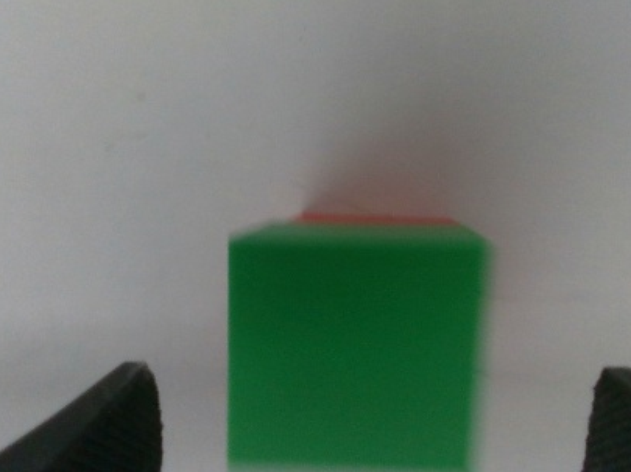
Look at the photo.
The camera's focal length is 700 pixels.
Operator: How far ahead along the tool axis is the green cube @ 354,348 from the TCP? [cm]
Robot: Still 1.4 cm.
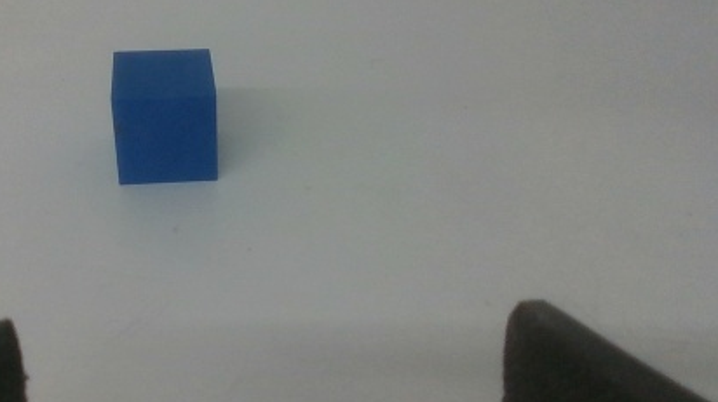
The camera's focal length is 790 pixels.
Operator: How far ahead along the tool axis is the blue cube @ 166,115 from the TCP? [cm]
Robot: Still 26.2 cm.
